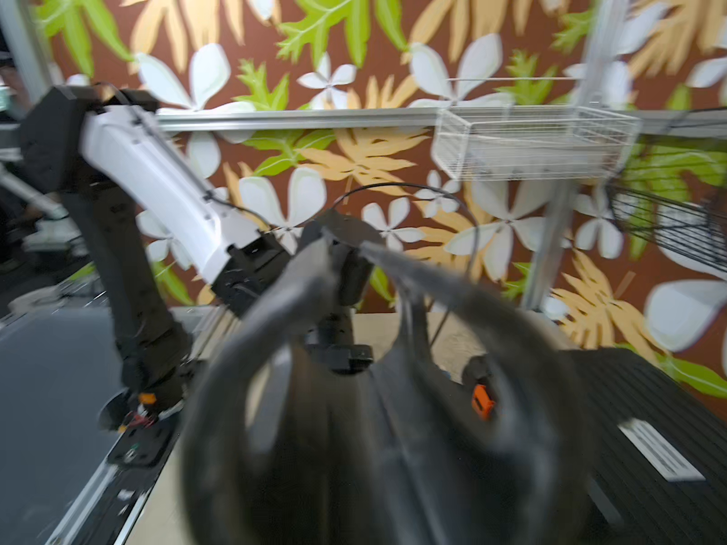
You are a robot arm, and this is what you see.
**Looking at this photo, what's the depth of pixel (115, 131)?**
Approximately 10.6 inches.

**Looking at this photo, what's the depth of pixel (436, 52)?**
Approximately 22.6 inches.

**Looking at this photo, what's the depth of pixel (431, 208)?**
Approximately 27.6 inches.

**Looking at this photo, what's the depth of pixel (77, 462)?**
Approximately 15.4 inches.

**Looking at this photo, what's the depth of pixel (205, 126)?**
Approximately 22.4 inches.

